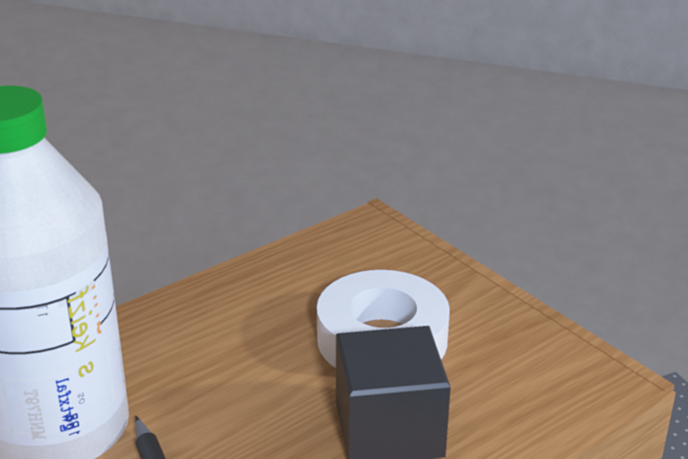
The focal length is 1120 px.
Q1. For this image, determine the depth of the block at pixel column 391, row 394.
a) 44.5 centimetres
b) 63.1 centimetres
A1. a

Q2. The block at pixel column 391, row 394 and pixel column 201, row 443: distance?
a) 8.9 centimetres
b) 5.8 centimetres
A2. a

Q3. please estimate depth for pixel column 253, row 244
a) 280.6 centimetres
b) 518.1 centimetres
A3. a

